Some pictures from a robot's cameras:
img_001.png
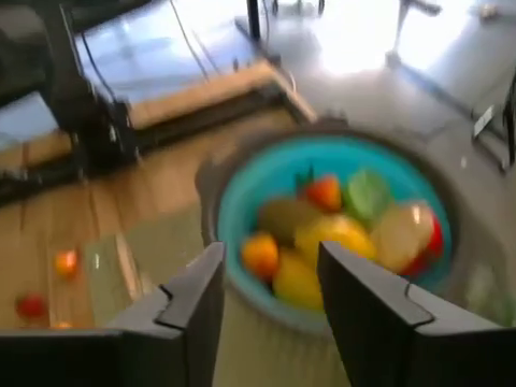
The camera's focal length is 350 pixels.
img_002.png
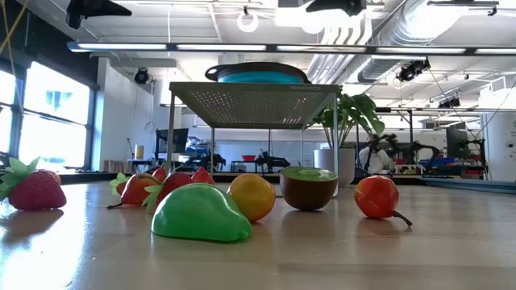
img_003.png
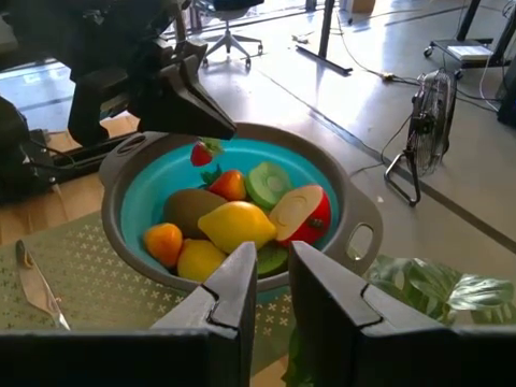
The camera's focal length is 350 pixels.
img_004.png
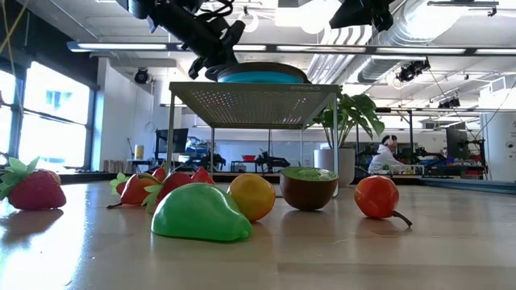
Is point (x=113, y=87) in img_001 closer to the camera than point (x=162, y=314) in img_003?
No.

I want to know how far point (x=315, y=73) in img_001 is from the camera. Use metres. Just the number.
2.33

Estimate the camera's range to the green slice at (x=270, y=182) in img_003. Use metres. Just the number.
0.33

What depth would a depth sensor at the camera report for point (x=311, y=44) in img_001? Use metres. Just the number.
2.60

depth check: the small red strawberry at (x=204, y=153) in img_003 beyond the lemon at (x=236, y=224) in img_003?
Yes.

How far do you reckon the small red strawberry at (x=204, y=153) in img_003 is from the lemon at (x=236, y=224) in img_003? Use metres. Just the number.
0.10

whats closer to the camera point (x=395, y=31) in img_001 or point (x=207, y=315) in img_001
point (x=207, y=315) in img_001

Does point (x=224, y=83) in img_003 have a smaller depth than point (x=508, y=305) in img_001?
No.

